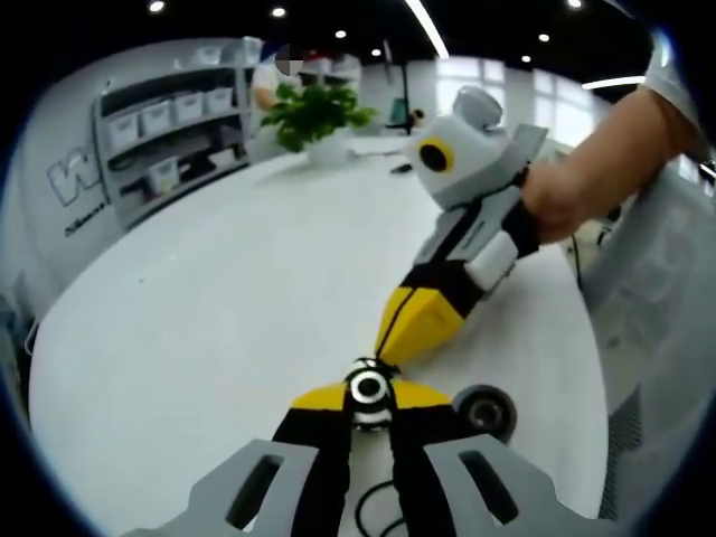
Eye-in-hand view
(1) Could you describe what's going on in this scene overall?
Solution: A gripper with yellow-tipped jaws is working over a large white table, while someone's arm reaches in from the right with a similar hand-held gripper. The two meet at a small black-and-white part near the front of the view. Behind them are a leafy green plant, shelves of bins and another person.
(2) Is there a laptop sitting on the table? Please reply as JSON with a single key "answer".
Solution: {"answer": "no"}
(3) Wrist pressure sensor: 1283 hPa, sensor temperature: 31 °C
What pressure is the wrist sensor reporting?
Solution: The wrist sensor is reporting a pressure of 1283 hPa.
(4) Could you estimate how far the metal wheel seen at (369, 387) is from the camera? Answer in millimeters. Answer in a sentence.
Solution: By my estimate, the metal wheel seen at (369, 387) is 125 mm from the camera.
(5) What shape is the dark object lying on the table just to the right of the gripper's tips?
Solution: Round, like a ring
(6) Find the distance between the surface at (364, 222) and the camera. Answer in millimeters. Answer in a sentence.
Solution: By my estimate, the surface at (364, 222) is 334 mm from the camera.
